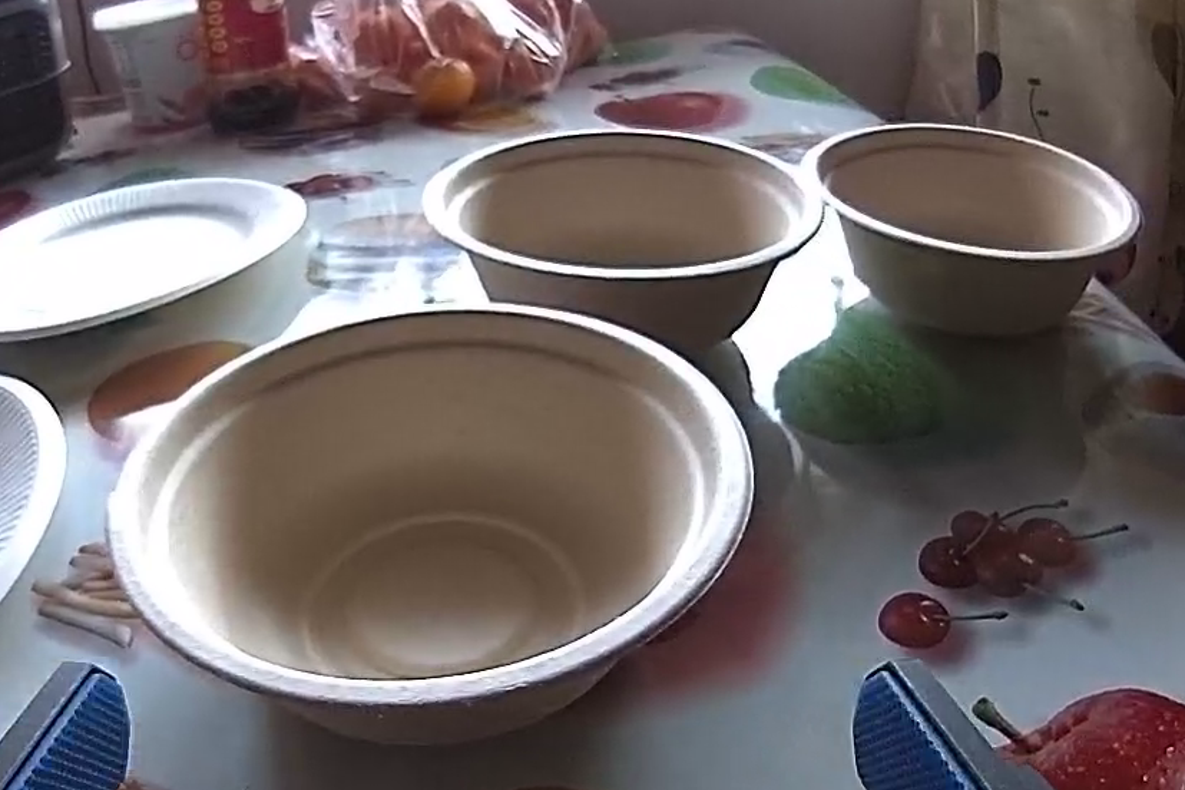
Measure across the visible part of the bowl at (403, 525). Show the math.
Actual size ≈ 12.1 cm
Edge pixels: (117, 570), (751, 483)
Size in the image = √((751 - 117)² + (570 - 483)²) = 640 px
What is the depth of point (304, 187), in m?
0.44
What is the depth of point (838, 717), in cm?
16.8
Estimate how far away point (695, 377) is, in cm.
19.4
